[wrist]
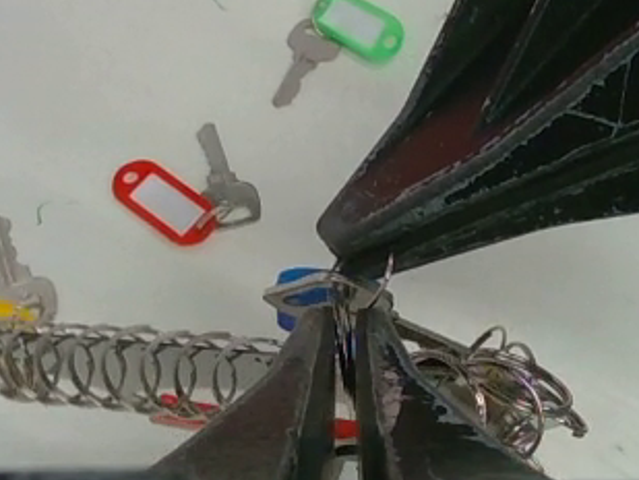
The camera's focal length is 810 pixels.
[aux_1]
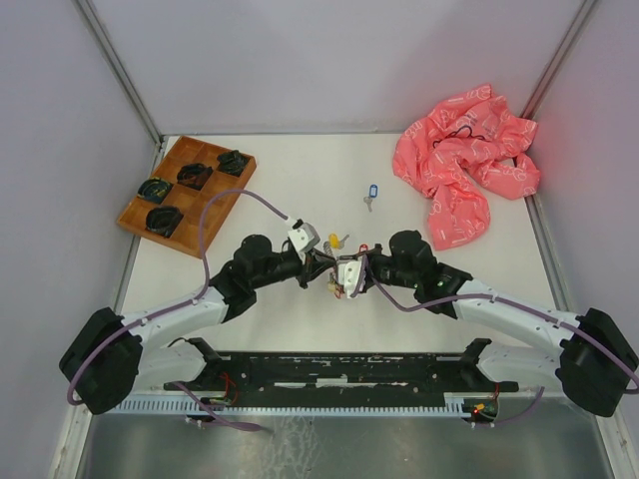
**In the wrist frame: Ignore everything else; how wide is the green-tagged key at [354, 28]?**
2.4 centimetres

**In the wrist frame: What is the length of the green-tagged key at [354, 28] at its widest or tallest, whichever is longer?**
4.7 centimetres

